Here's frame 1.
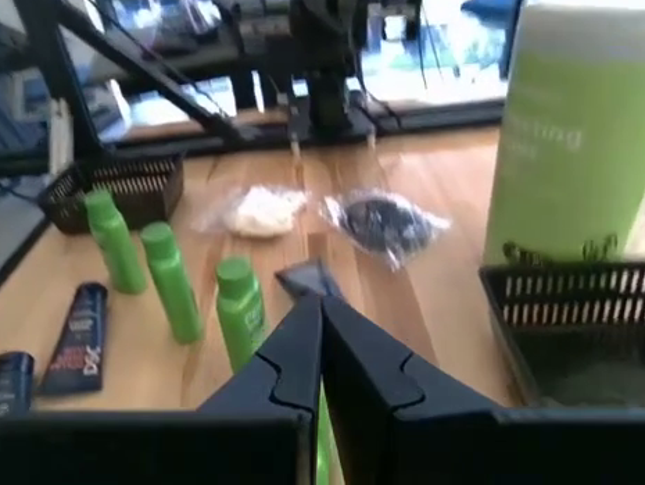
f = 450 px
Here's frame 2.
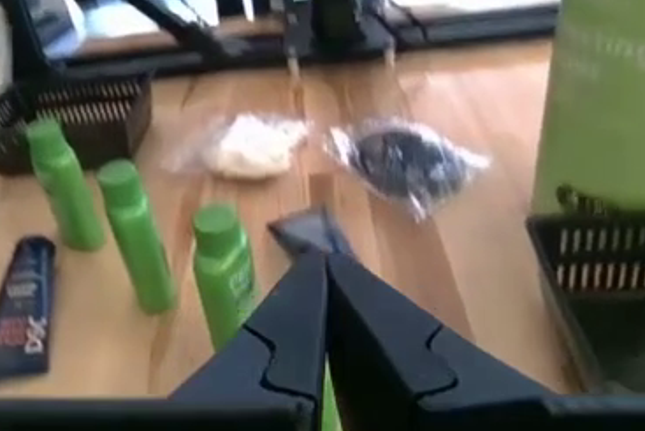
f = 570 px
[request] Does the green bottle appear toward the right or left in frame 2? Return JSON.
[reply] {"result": "left"}
